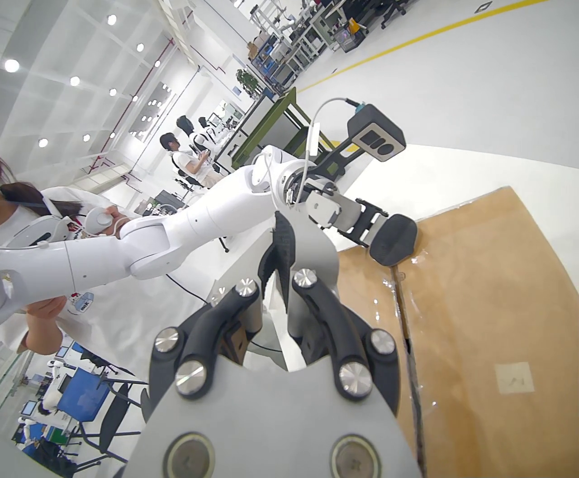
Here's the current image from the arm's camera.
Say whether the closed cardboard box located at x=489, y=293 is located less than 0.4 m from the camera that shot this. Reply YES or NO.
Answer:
YES
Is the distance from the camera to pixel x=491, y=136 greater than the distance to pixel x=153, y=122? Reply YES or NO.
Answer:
NO
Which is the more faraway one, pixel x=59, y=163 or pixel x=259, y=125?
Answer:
pixel x=59, y=163
